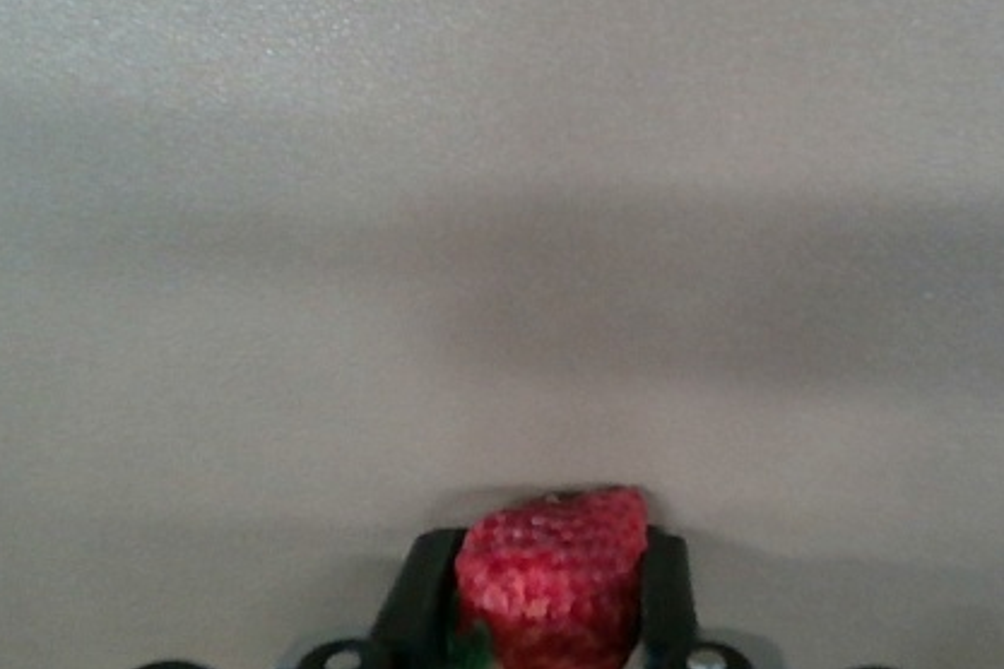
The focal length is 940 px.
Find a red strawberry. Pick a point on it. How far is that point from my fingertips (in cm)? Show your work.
Where the fingertips would meet: pixel (553, 593), depth ≈ 16.4 cm
Red strawberry: pixel (547, 569), depth ≈ 13.5 cm
Forward = object depth - fingertip depth = 13.5 - 16.4 = -2.9 cm
Right of the fingertips ≈ 0.1 cm
Down from the fingertips ≈ -1.4 cm
Distance = √(forward² + right² + down²) = √((-2.9)² + 0.1² + (-1.4)²) = 3.2 cm
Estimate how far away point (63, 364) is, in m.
0.151
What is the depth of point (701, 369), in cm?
15.3
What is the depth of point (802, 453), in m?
0.155
